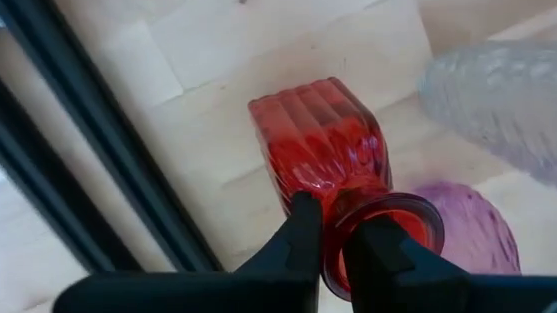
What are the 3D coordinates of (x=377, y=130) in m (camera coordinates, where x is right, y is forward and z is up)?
(0.039, 0.124, 0.010)

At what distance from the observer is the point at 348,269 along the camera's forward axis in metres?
0.086

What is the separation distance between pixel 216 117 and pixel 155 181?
58 millimetres

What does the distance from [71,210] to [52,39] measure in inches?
4.14

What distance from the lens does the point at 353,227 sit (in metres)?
0.081

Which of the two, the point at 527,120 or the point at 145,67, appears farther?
the point at 145,67

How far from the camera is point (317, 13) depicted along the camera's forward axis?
7.44 inches

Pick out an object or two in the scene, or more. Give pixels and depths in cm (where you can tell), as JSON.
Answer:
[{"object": "red ribbed vase", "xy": [315, 148], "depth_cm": 11.7}, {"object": "pink vase", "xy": [475, 228], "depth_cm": 18.8}, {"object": "clear vase", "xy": [525, 107]}]

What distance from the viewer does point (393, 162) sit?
0.718 feet

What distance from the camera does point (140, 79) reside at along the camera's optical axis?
20.5cm

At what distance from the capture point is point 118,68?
0.666 ft

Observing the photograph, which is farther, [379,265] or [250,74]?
[250,74]

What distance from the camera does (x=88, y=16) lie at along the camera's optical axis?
7.63 inches

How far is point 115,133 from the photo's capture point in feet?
0.655

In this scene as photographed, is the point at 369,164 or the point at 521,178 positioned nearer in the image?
the point at 369,164

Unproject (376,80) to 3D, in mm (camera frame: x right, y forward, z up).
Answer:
(62, 201, 48)

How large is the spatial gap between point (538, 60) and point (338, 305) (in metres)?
0.220

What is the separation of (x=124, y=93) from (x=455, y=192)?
0.737 feet
